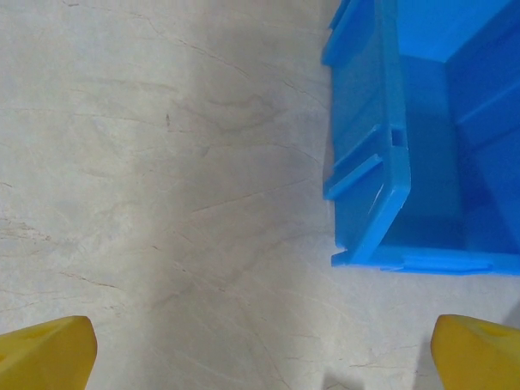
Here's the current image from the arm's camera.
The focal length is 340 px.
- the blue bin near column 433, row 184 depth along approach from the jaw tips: 0.23m
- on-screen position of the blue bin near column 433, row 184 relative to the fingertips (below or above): above
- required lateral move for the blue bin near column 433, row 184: right
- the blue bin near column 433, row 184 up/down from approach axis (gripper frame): down by 0.05m
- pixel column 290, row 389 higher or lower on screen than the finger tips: lower
